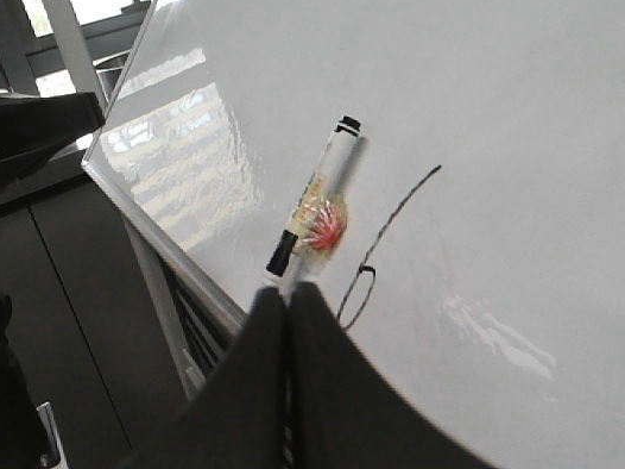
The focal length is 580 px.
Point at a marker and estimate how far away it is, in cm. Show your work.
Pixel: (334, 160)
Edge pixels: (277, 275), (355, 120)
Apparent size = sqrt((355 - 277)^2 + (275 - 120)^2) = 174 px
Real size ≈ 10.8 cm
Depth = focal length * real size / apparent size = 580 * 10.8 / 174 = 36.0 cm
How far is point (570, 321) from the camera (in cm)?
23.1
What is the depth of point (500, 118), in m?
0.29
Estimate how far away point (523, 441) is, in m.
0.23
